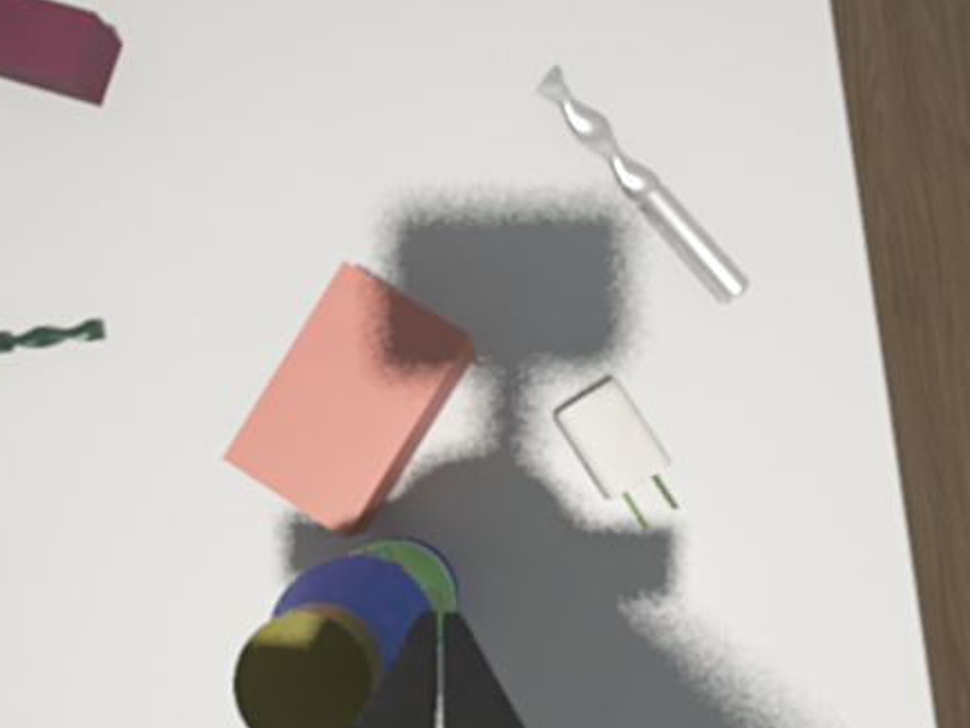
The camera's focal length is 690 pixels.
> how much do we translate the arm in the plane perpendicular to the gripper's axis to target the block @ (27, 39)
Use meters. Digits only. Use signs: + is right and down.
(-0.169, -0.174)
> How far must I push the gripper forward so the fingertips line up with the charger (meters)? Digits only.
0.108
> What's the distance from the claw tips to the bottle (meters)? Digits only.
0.023
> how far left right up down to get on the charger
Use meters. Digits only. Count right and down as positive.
(+0.062, -0.021)
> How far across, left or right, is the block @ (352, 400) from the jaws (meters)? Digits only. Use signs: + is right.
-0.031
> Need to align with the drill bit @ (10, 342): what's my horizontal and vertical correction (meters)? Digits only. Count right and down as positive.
(-0.180, -0.053)
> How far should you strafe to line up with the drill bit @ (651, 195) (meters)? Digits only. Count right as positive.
+0.079
